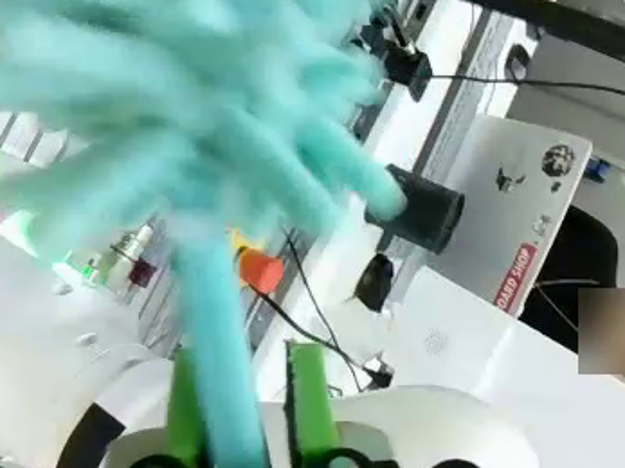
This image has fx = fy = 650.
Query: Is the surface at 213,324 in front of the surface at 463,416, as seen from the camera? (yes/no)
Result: yes
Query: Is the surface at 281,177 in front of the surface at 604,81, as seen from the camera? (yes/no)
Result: yes
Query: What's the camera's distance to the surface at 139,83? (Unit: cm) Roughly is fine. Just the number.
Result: 10
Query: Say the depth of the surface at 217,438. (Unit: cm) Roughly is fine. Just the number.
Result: 11
